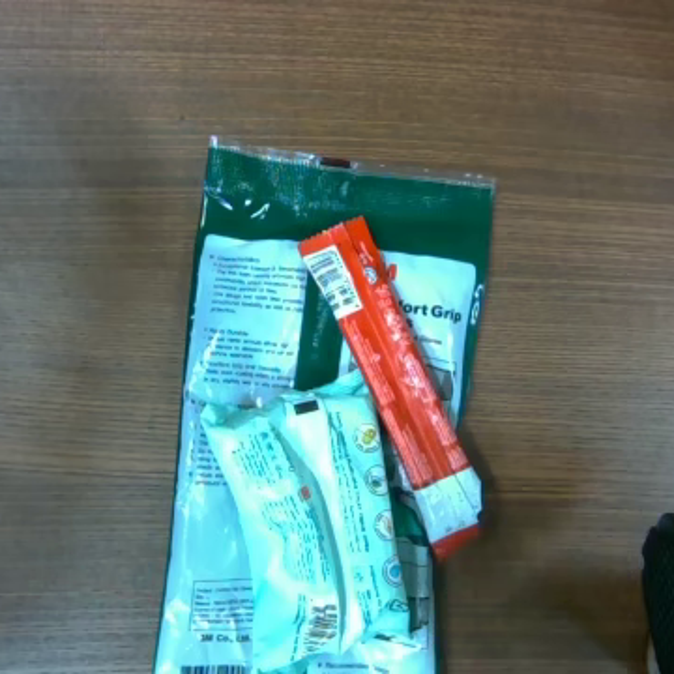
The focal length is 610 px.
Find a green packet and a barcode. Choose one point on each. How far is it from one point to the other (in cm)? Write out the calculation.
Green packet: pixel (266, 349), depth ~ 28.2 cm
Barcode: pixel (324, 263), depth ~ 27.4 cm
Offset across the image ~ 4.7 cm
Depth offset = 28.2 - 27.4 = 0.8 cm
Distance = sqrt(offset across the image**2 + depth offset**2) = sqrt(4.7**2 + 0.8**2) = 4.8 cm
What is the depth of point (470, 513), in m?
0.266
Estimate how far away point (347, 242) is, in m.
0.275
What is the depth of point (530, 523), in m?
0.302
